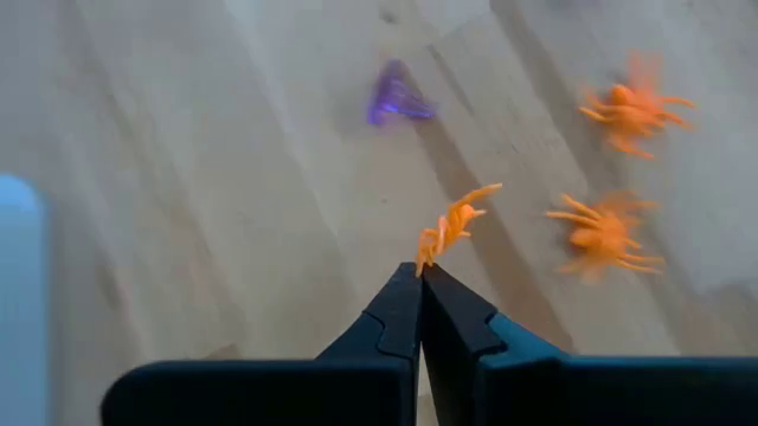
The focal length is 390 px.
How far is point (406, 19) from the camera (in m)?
0.14
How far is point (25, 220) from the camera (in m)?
0.15
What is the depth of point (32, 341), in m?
0.15
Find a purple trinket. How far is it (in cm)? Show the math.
Pixel: (397, 97)
Endpoints: (392, 59), (401, 115)
Size in the image = √((401 - 392)² + (115 - 59)²) = 57 px
Real size ≈ 2.2 cm
Distance = focal length × real size / size in the image = 390 × 2.2 / 57 = 15.1 cm
